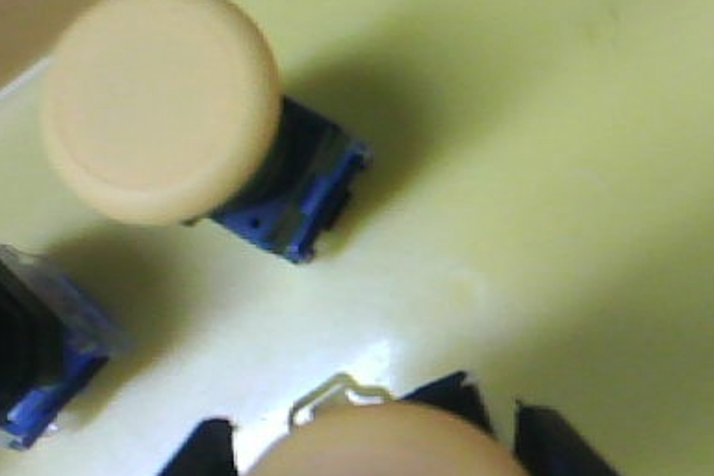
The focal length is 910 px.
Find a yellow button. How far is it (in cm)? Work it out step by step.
Location: (162, 80)
Edge pixels: (43, 103), (279, 103)
Apparent size = 279 - 43 = 236 px
Physical size: about 3.8 cm
Depth = focal length * physical size / apparent size = 910 * 3.8 / 236 = 14.7 cm
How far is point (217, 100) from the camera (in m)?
0.142
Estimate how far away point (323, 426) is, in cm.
9.7
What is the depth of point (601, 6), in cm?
21.2
